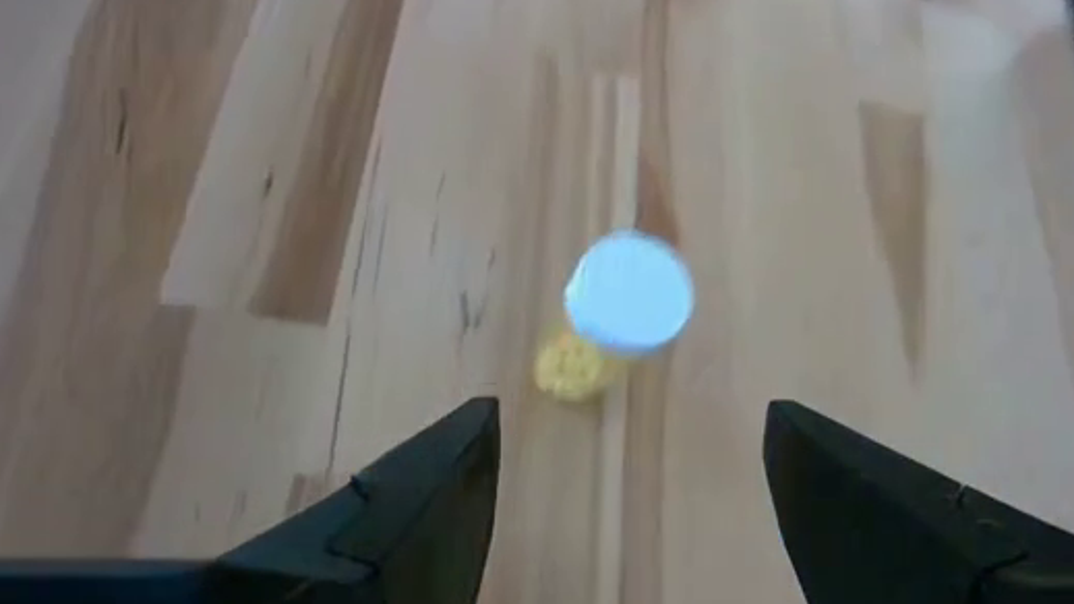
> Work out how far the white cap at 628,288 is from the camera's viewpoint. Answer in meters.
~0.142 m
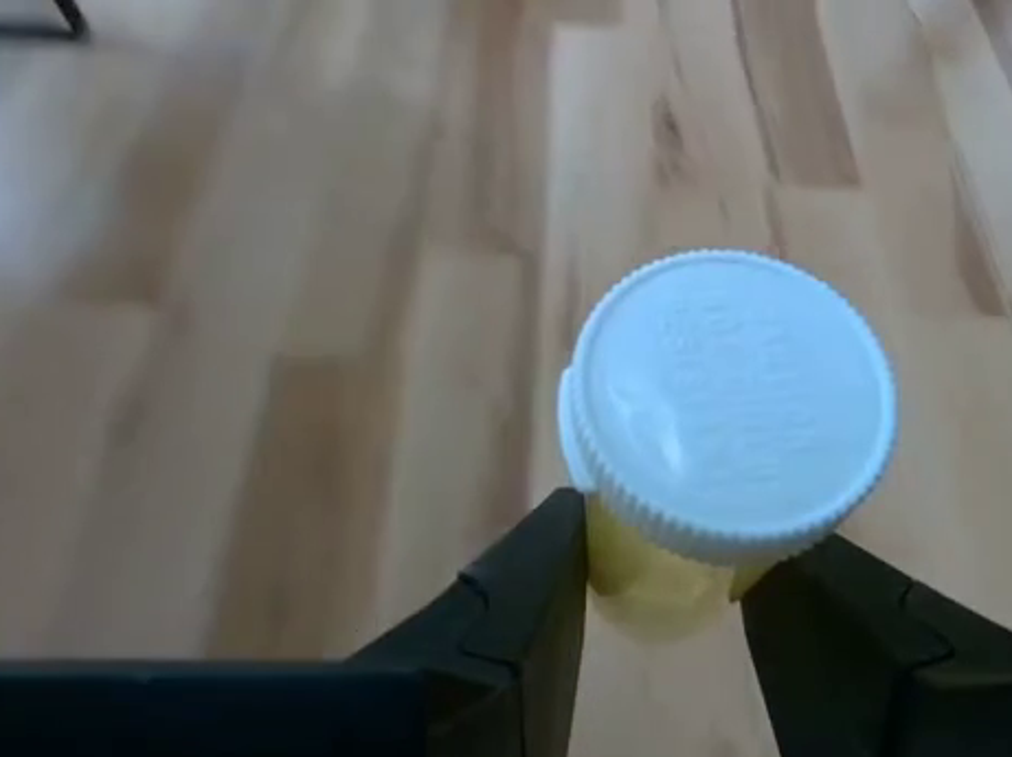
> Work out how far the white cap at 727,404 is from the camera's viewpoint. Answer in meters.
~0.059 m
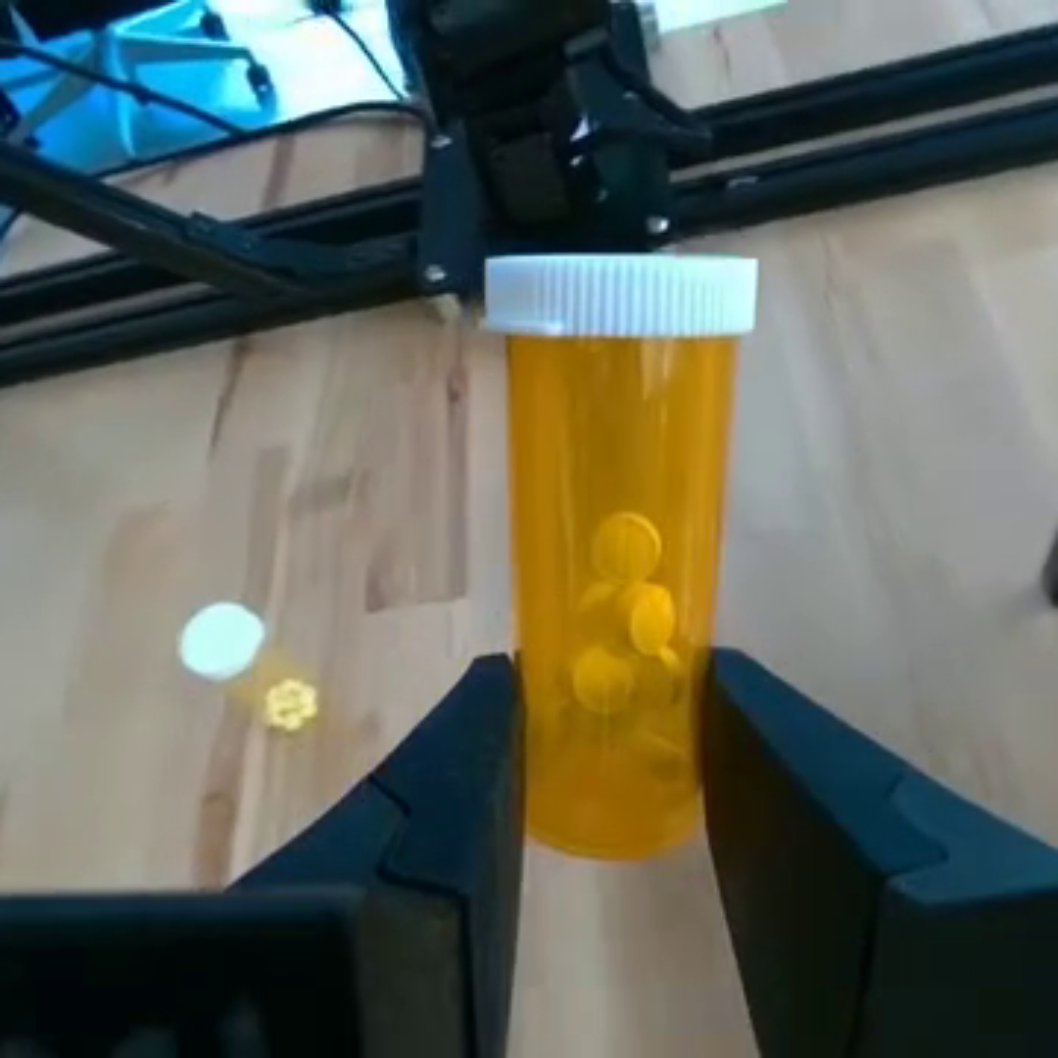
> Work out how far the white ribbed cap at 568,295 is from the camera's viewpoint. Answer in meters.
~0.087 m
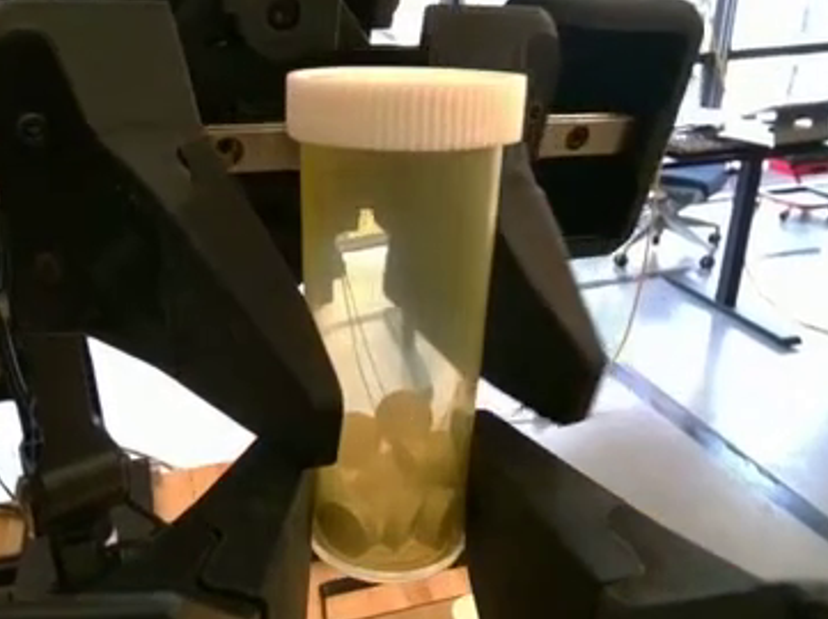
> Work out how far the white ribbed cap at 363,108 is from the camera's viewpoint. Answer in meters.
~0.076 m
